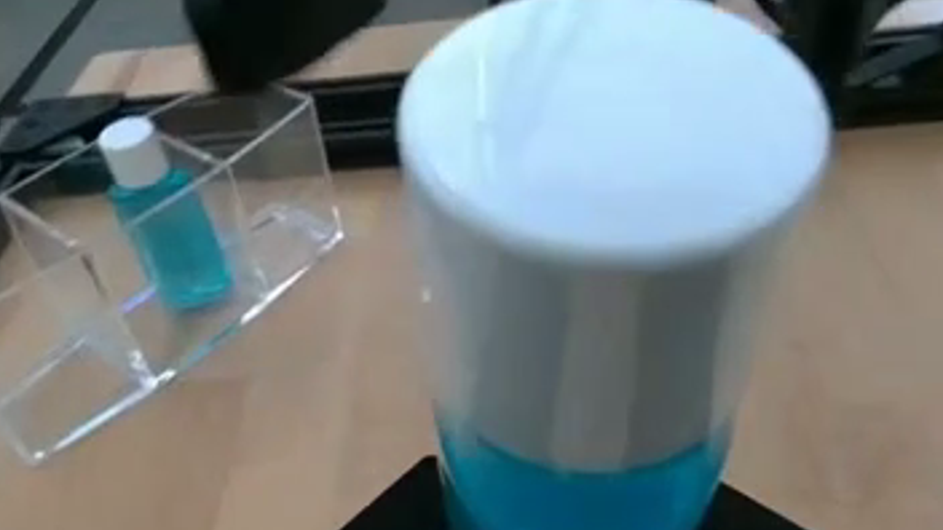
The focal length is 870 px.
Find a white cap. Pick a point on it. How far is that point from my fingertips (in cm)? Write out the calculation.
Where the fingertips would meet: at (543, 484), depth ≈ 11.0 cm
White cap: at (129, 148), depth ≈ 34.0 cm
Forward = object depth - fingertip depth = 34.0 - 11.0 = 23.0 cm
Right of the fingertips ≈ -14.1 cm
Down from the fingertips ≈ -9.1 cm
Straight-line distance = √(forward² + right² + down²) = √(23.0² + (-14.1)² + (-9.1)²) = 28.5 cm
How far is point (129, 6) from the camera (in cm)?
275.6
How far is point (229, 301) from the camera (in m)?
0.388
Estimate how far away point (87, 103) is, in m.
0.522
